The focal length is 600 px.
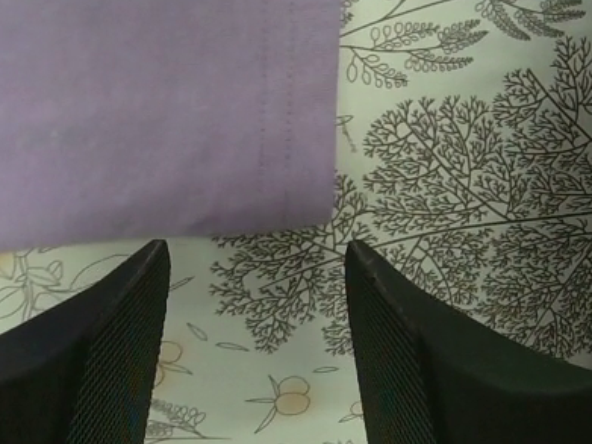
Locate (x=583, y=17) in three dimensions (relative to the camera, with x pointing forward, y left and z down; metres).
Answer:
(0.157, -0.076, -0.054)

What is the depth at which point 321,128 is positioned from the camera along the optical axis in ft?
0.525

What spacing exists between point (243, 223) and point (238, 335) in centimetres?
3.7

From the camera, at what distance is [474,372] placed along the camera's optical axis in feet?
0.238

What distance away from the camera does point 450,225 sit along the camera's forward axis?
6.95 inches

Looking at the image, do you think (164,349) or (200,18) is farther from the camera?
(164,349)

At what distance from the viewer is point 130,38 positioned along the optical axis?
0.475ft

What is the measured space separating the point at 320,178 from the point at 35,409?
0.112m

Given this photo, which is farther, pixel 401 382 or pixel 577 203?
pixel 577 203

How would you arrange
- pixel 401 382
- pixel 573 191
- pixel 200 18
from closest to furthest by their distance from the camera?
pixel 401 382 → pixel 200 18 → pixel 573 191

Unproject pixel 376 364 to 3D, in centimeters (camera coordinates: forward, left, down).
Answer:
(11.2, -1.5, 2.6)

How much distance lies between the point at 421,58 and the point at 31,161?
0.107m

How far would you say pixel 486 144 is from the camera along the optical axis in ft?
0.551

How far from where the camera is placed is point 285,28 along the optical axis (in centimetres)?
14.9

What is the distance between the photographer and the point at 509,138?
168 mm

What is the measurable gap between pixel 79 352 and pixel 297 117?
3.71 inches

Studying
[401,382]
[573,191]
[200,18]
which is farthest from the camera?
[573,191]

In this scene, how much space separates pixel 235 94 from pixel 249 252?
46 millimetres

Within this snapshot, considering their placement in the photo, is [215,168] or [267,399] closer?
[215,168]

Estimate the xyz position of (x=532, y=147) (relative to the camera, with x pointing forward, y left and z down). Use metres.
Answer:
(0.170, -0.066, -0.021)

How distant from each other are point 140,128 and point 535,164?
0.364 ft

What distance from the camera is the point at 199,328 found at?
0.590 ft

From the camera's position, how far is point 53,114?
150 millimetres
